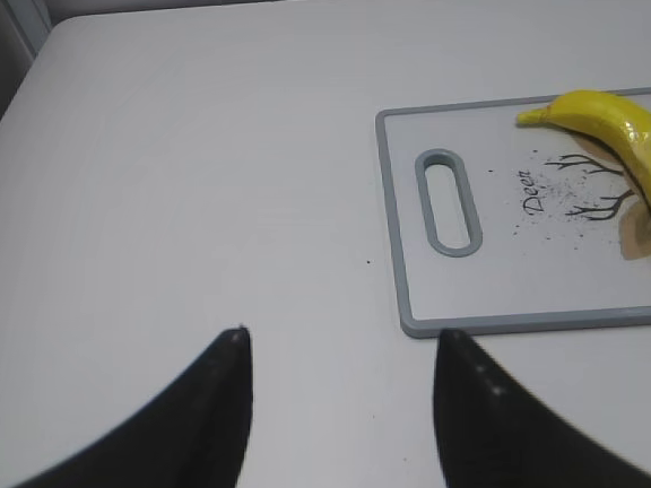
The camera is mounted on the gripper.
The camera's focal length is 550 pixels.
Which has the lower depth value, the spot at pixel (208, 286) or the spot at pixel (561, 428)? Use a full sentence. Answer: The spot at pixel (208, 286) and the spot at pixel (561, 428) differ in depth, and the closer of them is the spot at pixel (561, 428).
closer one? the spot at pixel (121, 134) / the spot at pixel (564, 153)
Use a full sentence. Answer: From the camera's viewpoint, the closer of the spot at pixel (121, 134) and the spot at pixel (564, 153) is the spot at pixel (564, 153).
What distance is the spot at pixel (38, 66) from the camera at? (Unit: meters) Use a full sentence. Answer: The spot at pixel (38, 66) sits 0.603 meters from the camera.
Who is nearer to the camera, the spot at pixel (427, 132) or the spot at pixel (418, 366)? Use a full sentence. Answer: In this photo, of the spot at pixel (427, 132) and the spot at pixel (418, 366), the one closer to the camera is the spot at pixel (418, 366).
how far is it the spot at pixel (427, 132) to the spot at pixel (121, 134)
(Unit: meters) Use a full sentence. Answer: The spot at pixel (427, 132) and the spot at pixel (121, 134) are 0.283 meters apart.
